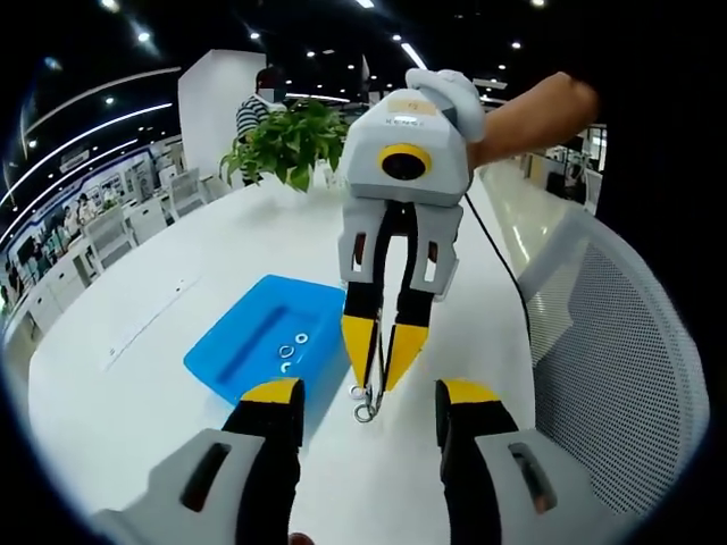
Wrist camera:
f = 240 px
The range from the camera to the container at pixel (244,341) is twenty-six centimetres.
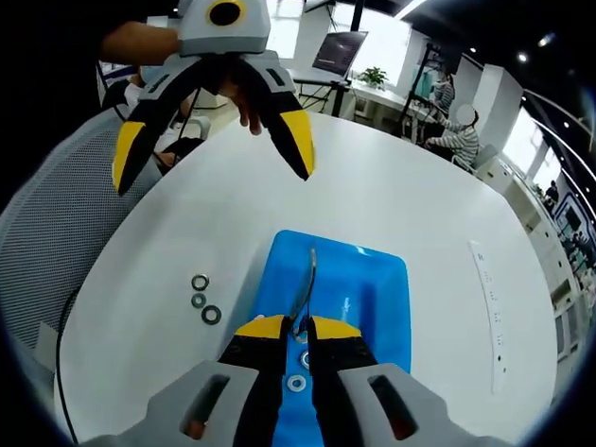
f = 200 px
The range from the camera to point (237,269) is nineteen centimetres.
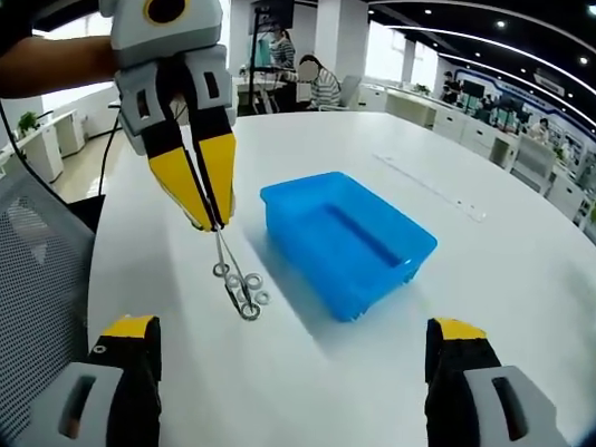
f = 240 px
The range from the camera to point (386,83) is four hundred forty-eight centimetres.
